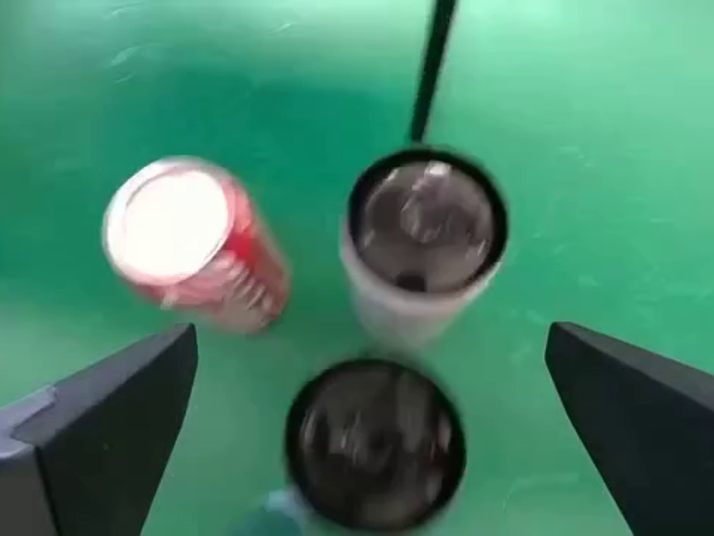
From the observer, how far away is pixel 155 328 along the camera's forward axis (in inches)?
13.44

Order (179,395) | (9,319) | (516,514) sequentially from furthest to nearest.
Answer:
(9,319)
(516,514)
(179,395)

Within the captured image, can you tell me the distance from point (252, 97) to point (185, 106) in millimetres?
57

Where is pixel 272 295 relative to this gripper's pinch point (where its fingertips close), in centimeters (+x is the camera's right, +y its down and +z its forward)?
(-5.7, -0.2, 17.7)

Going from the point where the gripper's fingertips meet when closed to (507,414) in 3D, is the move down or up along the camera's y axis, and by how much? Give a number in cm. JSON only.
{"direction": "down", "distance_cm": 7.3}

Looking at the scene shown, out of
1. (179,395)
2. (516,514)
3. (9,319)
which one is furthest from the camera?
(9,319)

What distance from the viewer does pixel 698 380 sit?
7.6cm

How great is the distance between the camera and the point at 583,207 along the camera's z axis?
338mm

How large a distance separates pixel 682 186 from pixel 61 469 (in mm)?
389

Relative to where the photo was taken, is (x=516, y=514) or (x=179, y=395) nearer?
(x=179, y=395)

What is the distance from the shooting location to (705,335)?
12.18 inches

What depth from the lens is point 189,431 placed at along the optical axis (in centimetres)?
32.0

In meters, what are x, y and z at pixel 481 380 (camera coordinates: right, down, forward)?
(0.079, 0.072, 0.312)

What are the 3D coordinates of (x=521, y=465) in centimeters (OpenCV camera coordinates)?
(10.0, 12.0, 29.7)

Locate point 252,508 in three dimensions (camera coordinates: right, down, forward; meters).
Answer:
(-0.067, 0.153, 0.303)

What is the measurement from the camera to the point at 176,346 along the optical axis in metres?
0.093

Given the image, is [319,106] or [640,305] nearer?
[640,305]

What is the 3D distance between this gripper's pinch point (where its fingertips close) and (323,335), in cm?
22.3

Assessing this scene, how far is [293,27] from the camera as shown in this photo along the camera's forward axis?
40.3cm

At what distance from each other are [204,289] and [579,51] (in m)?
0.336

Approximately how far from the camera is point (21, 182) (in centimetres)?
38.6

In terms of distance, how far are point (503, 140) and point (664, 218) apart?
120 millimetres

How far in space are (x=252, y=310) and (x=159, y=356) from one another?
0.608 feet

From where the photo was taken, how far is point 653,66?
14.30 inches

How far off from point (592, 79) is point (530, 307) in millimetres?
183

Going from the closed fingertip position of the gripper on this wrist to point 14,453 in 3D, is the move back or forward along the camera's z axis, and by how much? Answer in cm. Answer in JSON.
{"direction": "back", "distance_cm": 5.5}
